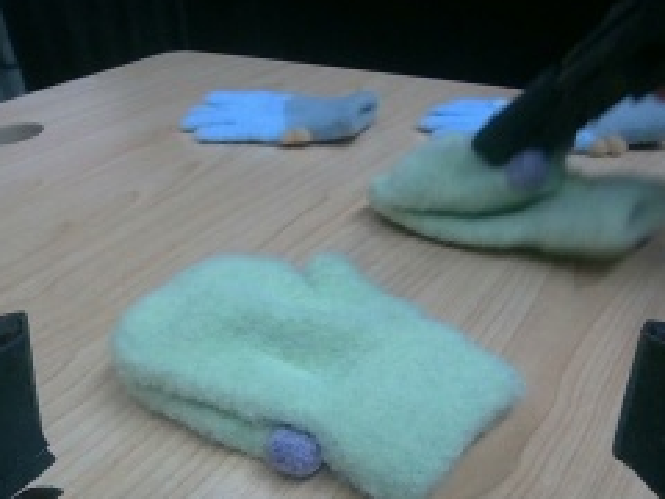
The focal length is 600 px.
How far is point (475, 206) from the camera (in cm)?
24.8
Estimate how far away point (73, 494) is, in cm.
16.3
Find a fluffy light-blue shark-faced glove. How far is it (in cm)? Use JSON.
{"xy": [256, 117], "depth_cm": 39.3}
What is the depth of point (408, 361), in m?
0.171
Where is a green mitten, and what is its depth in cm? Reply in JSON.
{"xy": [264, 347], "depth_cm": 18.1}
